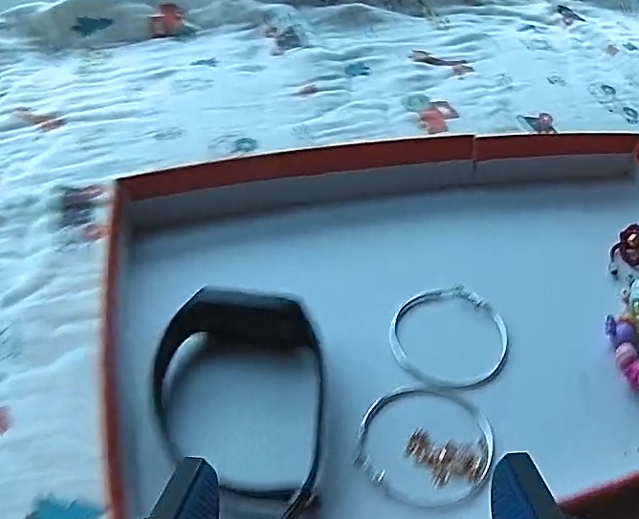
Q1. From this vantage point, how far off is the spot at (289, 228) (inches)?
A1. 11.1 inches

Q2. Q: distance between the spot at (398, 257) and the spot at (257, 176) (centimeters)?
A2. 7.8 centimeters

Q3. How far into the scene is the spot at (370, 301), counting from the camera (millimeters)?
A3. 250 millimeters

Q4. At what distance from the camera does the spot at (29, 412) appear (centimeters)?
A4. 20.8 centimeters

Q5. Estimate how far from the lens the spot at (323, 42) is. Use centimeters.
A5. 41.3 centimeters

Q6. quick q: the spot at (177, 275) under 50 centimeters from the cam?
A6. Yes

